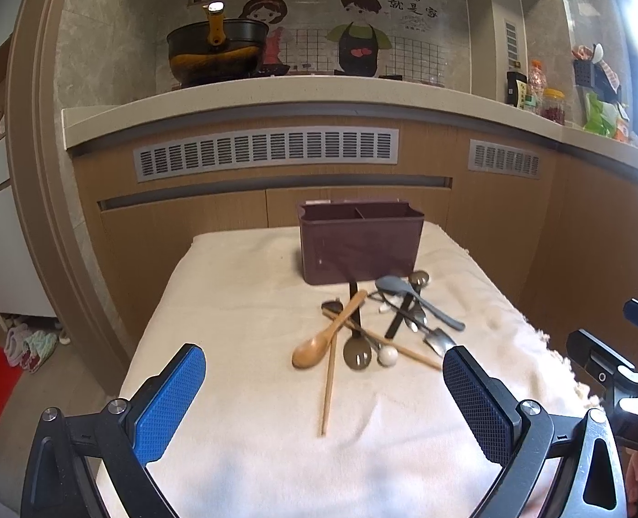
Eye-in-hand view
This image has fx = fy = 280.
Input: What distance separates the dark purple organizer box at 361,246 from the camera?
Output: The camera is 15.9 in from the dark purple organizer box at 361,246.
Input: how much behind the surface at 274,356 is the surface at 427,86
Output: 7.1 in more distance.
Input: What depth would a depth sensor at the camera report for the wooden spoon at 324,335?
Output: I'd estimate 12.5 in.
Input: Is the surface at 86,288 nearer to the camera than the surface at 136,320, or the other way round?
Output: That would be the surface at 86,288.
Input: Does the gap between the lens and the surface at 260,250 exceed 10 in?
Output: Yes.
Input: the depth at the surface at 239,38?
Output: Close to 21.7 in.
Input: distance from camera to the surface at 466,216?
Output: I'd say 26.3 in.
